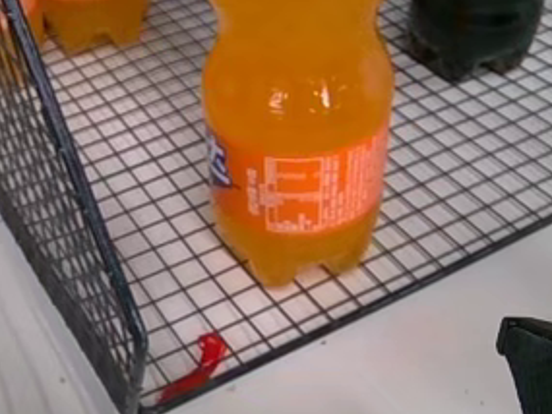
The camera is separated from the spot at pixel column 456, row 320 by 28 cm.
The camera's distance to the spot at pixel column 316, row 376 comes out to 26 cm.
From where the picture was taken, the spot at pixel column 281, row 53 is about 24 cm away.
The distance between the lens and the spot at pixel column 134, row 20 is 42 cm.
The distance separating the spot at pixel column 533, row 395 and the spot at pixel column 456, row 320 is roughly 19 cm.
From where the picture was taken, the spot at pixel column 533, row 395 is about 10 cm away.
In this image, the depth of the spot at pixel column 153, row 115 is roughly 38 cm.
